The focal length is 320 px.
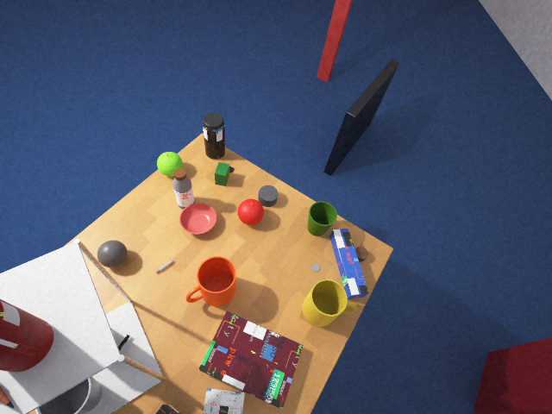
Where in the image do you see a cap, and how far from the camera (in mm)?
(267, 196), 925 mm

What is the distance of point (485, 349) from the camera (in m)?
1.504

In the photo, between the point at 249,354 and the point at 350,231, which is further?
the point at 350,231

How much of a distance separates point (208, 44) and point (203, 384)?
2.566 m

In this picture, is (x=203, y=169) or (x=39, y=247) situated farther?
(x=39, y=247)

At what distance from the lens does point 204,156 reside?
3.343ft

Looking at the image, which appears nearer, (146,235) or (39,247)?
(146,235)

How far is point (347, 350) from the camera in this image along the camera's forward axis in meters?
1.431

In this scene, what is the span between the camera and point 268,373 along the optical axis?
2.240 feet

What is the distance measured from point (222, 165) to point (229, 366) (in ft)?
1.761

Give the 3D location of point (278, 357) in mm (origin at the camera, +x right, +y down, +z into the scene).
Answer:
(5, 331, 702)

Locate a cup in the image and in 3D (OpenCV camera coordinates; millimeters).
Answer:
(322, 216), at (133, 28, 917)

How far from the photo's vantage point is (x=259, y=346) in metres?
0.710

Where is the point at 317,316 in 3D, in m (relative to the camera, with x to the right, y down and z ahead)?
(0.094, 0.247, 0.716)

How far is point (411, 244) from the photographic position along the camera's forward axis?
1.772m

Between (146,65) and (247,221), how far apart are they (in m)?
2.032

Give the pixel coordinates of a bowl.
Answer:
(197, 218)

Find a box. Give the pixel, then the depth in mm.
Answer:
[348, 264], 830 mm

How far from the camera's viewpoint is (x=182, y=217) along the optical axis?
86.8 cm

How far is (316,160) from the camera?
79.79 inches

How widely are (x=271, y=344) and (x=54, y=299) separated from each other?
0.441m
